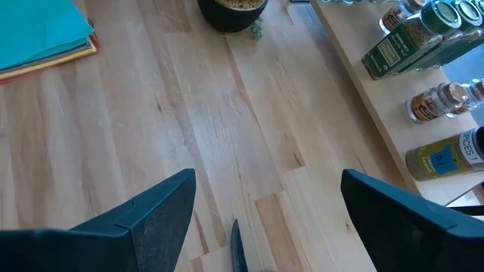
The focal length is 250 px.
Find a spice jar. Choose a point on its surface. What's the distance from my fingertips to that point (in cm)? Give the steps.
Where the fingertips would meet: pixel (269, 178), depth ~ 10.9 cm
Spice jar: pixel (442, 98), depth ~ 32.0 cm
Forward = object depth - fingertip depth = 32.0 - 10.9 = 21.1 cm
Right of the fingertips ~ 24.9 cm
Down from the fingertips ~ -6.8 cm
Total distance = sqrt(forward**2 + right**2 + down**2) = sqrt(21.1**2 + 24.9**2 + (-6.8)**2) = 33.3 cm
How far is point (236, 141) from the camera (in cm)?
31.0
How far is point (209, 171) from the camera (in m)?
0.288
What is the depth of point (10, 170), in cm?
23.1
